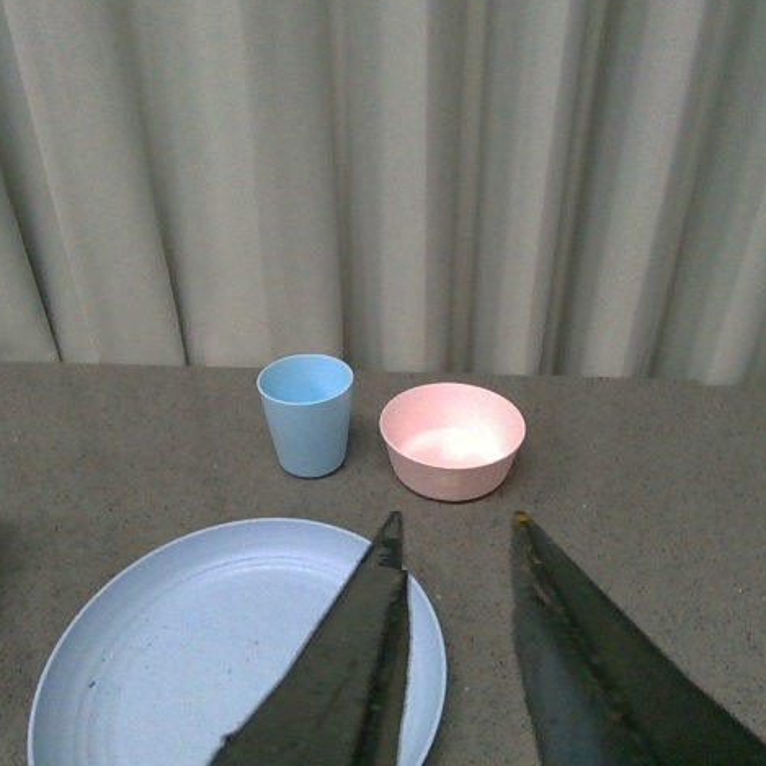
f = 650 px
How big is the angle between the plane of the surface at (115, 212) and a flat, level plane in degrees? ~88 degrees.
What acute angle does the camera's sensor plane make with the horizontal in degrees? ~59 degrees.
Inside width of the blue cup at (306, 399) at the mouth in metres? ~0.076m.
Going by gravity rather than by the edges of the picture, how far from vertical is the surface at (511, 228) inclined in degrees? ~1 degree.
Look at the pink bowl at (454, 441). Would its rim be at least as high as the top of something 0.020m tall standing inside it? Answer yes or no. Yes.
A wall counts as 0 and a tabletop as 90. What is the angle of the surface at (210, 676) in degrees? ~88 degrees.
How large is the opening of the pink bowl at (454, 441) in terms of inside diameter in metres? ~0.115m.
